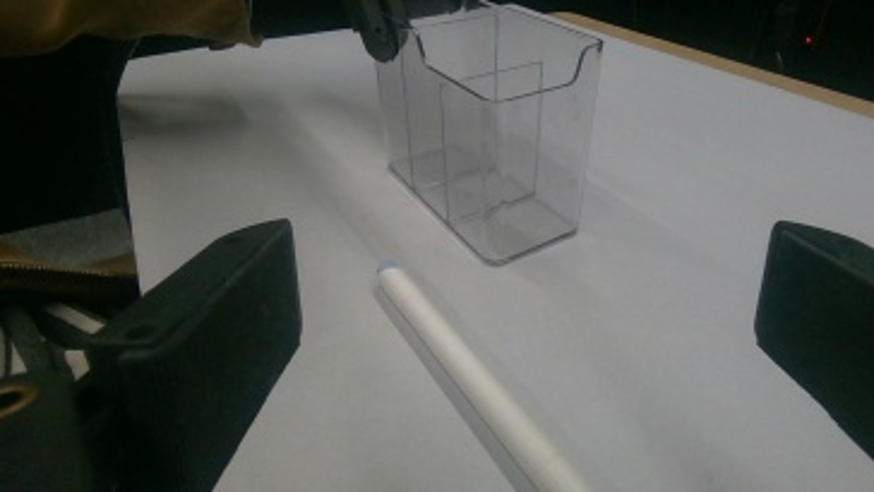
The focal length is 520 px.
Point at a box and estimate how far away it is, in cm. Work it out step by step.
Location: (491, 78)
Edges: (465, 240), (497, 4)
Span in pixels = sqrt((497 - 465)^2 + (240 - 4)^2) = 238 px
True span: about 13.1 cm
Distance = focal length * true span / span in pixels = 520 * 13.1 / 238 = 28.6 cm
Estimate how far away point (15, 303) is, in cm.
29.7
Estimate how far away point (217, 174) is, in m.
0.337
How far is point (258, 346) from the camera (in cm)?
7.4
